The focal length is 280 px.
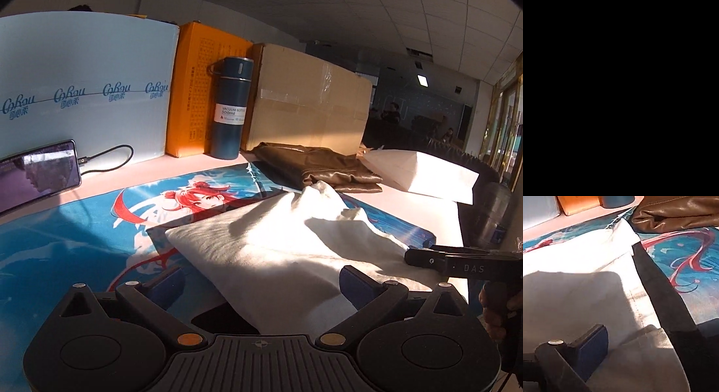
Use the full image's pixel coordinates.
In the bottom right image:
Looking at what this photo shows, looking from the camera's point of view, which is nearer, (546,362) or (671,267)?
(546,362)

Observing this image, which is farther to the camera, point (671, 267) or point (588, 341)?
point (671, 267)

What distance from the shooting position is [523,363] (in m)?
0.090

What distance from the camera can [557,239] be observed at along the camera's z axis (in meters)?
0.442

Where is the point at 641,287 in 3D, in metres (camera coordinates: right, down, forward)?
(0.016, -0.005, 0.221)

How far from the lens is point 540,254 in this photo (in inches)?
10.65

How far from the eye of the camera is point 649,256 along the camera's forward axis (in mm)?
299

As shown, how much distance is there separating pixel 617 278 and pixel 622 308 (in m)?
0.051

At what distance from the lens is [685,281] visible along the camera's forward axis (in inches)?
9.38

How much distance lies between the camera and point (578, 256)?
0.890ft

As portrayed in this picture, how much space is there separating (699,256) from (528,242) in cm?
32.4

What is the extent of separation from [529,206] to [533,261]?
0.348m

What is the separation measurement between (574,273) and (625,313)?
3.60 inches

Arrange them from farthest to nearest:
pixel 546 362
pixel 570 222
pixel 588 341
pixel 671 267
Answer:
1. pixel 570 222
2. pixel 671 267
3. pixel 588 341
4. pixel 546 362

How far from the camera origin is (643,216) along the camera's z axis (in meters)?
0.345

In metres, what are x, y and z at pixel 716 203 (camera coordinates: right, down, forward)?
(0.118, -0.112, 0.322)

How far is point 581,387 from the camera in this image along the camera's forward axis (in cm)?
7.4
